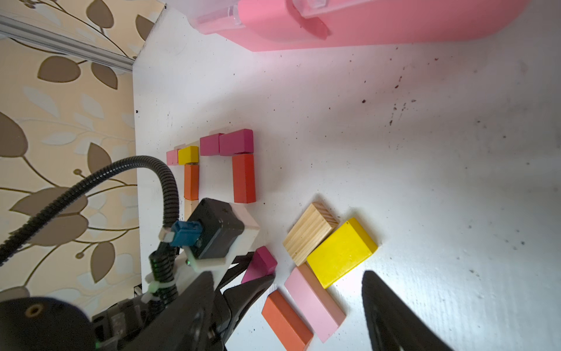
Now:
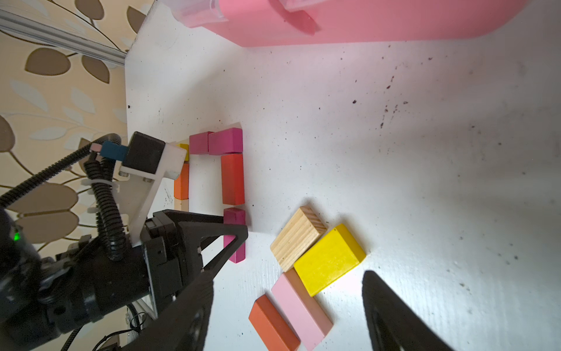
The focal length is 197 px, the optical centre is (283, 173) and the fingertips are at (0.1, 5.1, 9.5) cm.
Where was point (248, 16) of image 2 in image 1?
[266, 23]
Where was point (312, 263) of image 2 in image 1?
[325, 256]
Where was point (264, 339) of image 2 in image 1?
[277, 333]
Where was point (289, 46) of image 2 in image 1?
[299, 50]
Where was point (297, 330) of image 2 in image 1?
[311, 323]
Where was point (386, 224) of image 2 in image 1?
[396, 216]
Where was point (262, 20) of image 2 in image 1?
[278, 26]
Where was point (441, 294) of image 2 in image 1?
[452, 281]
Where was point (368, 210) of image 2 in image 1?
[379, 203]
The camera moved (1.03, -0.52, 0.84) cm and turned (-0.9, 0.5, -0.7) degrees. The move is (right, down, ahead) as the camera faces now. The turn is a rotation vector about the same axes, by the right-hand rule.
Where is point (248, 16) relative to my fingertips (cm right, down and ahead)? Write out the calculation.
In image 1: (266, 23)
Lens distortion: small
Without the rotation = (266, 23) rotated by (0.9, -0.5, 0.7) degrees = (266, 18)
Shift in x = 266 - 248 = 18 px
Pixels from centre = 266 - 283 = -17 px
Depth = (focal length · move right - pixels from centre · move ahead) / shift = (197 · 1.03 - (-17) · 0.84) / 18 = (202.91 - (-14.28)) / 18 = 217.19 / 18 = 12.1 cm
Right of the camera ≈ -2.1 cm
Down from the camera ≈ -9.0 cm
Offset = (right, down, depth) - fingertips = (-2.1, -9.0, 12.1) - (0.1, 5.1, 9.5) = (-2.2, -14.1, 2.6) cm
Between the fingers? no
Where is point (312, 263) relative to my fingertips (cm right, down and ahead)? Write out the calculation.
In image 1: (325, 256)
Lens distortion: small
Without the rotation = (325, 256) rotated by (0.9, -0.5, 0.7) degrees = (322, 253)
Shift in x = 322 - 312 = 10 px
Pixels from centre = 322 - 283 = 39 px
Depth = (focal length · move right - pixels from centre · move ahead) / shift = (197 · 1.03 - 39 · 0.84) / 10 = (202.91 - 32.76) / 10 = 170.15 / 10 = 17.0 cm
Right of the camera ≈ 2.5 cm
Down from the camera ≈ 7.3 cm
Offset = (right, down, depth) - fingertips = (2.5, 7.3, 17.0) - (0.1, 5.1, 9.5) = (2.4, 2.2, 7.5) cm
Between the fingers? no
